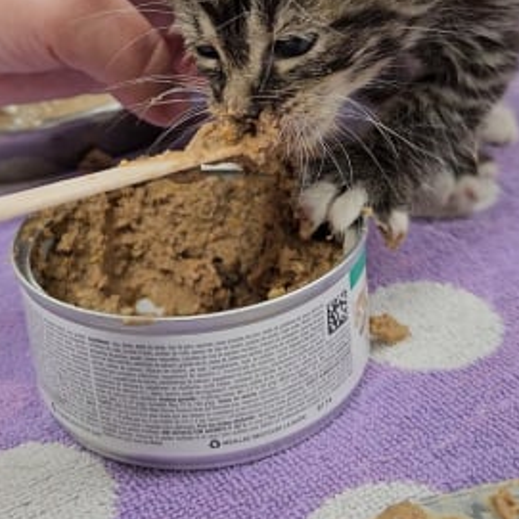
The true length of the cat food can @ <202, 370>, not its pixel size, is 8 cm.
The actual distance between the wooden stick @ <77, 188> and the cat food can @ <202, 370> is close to 5 cm.
